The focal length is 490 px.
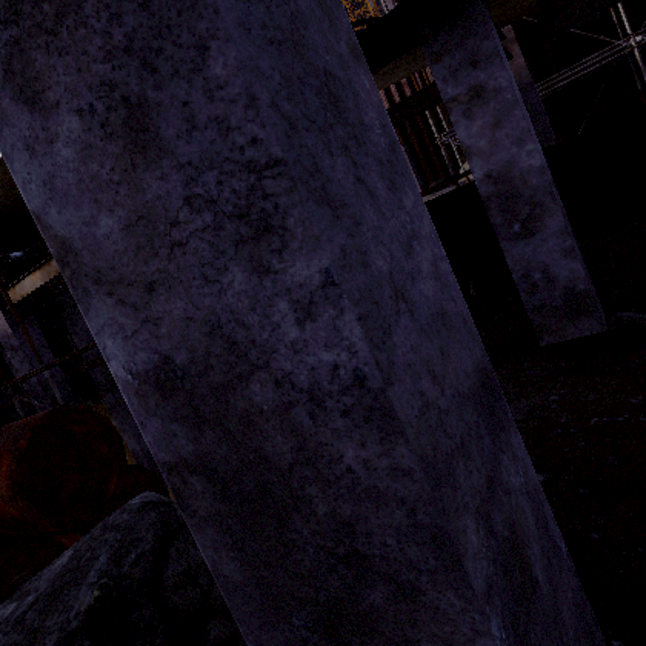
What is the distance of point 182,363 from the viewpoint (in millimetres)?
949

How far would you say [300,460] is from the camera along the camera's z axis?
0.90 m

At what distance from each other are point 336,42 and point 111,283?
70 cm

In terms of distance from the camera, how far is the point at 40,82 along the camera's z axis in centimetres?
86

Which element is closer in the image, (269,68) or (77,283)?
(269,68)

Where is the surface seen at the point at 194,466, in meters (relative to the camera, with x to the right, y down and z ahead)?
(-0.28, 0.31, 1.03)

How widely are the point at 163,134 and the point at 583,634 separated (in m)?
1.50

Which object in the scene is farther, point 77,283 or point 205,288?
point 77,283

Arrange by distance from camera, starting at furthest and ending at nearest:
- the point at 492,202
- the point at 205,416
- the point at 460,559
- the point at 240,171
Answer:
the point at 492,202, the point at 205,416, the point at 460,559, the point at 240,171

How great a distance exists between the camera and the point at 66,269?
100cm

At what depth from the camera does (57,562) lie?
2995 mm

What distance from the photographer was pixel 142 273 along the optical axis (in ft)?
3.00

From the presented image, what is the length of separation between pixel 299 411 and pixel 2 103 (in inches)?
33.6

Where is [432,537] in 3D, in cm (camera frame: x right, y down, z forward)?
(18, 35, 84)

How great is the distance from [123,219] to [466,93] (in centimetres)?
503

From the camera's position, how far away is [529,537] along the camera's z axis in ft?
3.85

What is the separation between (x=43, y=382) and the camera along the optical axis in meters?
10.1

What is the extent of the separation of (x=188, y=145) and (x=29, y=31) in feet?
1.31

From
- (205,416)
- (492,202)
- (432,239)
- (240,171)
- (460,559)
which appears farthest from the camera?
(492,202)

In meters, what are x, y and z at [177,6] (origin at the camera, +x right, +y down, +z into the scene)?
(-0.22, -0.47, 0.71)

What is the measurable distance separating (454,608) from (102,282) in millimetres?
887

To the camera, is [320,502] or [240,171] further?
[320,502]

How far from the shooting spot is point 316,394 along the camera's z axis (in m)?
0.84
